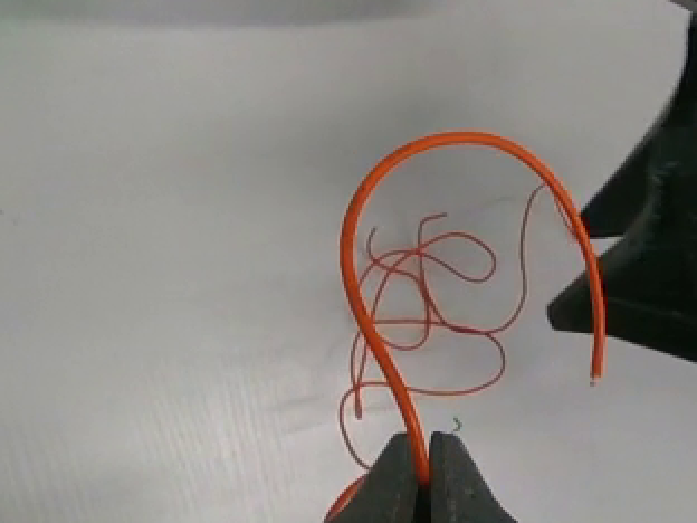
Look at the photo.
Camera distance of pixel (573, 110)? (in centimetres) Reply in plain English.
Approximately 56.5 cm.
How far back from the lens is pixel (657, 296)? (in centimetres) Reply in plain English.
Somewhere near 33.2 cm.
Not the pixel distance, the real one: how far is pixel (316, 197) from pixel (657, 296)? (in centimetres) Reply in plain English.
The distance is about 22.3 cm.
Find the distance between pixel (637, 25) and the camera. (in centimetres) Reply in plain English.
Around 59.8 cm.
